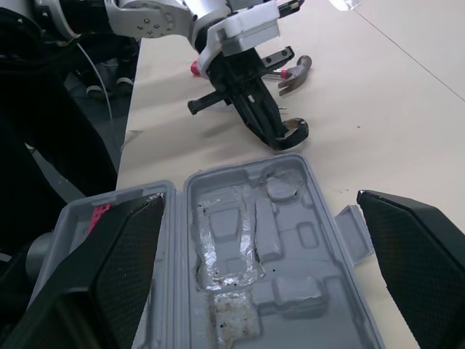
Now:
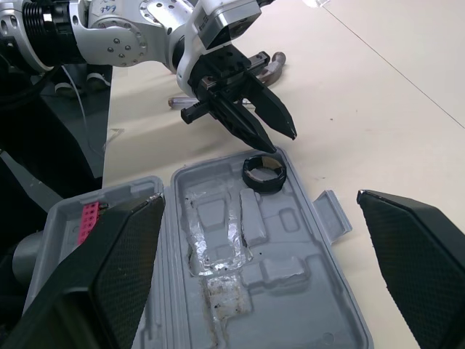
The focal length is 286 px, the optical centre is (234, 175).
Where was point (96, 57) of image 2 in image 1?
moved
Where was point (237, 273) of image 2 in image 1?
[247, 291]
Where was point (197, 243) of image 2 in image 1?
[207, 254]
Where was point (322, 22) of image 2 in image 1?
[352, 25]
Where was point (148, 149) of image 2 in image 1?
[164, 152]
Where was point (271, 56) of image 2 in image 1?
[296, 57]
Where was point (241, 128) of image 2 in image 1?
moved
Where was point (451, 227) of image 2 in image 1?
on the gripper
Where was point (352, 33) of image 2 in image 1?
[385, 37]
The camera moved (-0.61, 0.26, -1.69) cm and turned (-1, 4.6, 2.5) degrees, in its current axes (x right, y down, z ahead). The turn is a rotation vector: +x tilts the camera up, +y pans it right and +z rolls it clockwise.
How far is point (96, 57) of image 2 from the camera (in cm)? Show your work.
In image 1: it moved, so can't triangulate
Depth ≈ 27.9 cm
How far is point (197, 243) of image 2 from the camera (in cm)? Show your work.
In image 1: (207, 254)
Lens distortion: small
Corrected for the turn = (207, 254) rotated by (1, -4.6, -2.5) degrees = (187, 251)
Parallax in x = 187 − 197 = -10 px
Pixels from centre = 187 − 234 = -47 px
Depth = (focal length × move right − pixels from centre × move ahead) / parallax = (286 × (-0.61) − (-47) × (-1.69)) / (-10) = (-174.46 − 79.43) / (-10) = -253.89 / (-10) = 25.4 cm
